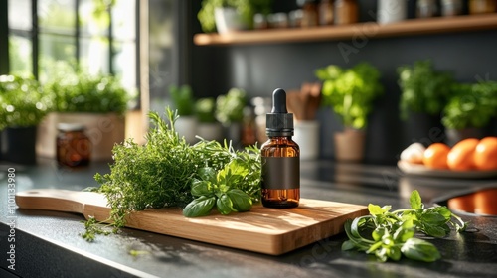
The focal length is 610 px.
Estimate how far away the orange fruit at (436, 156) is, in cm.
187.5
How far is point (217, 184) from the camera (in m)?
0.915
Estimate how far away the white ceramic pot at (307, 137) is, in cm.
249.0
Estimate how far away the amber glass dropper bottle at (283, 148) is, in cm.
95.9
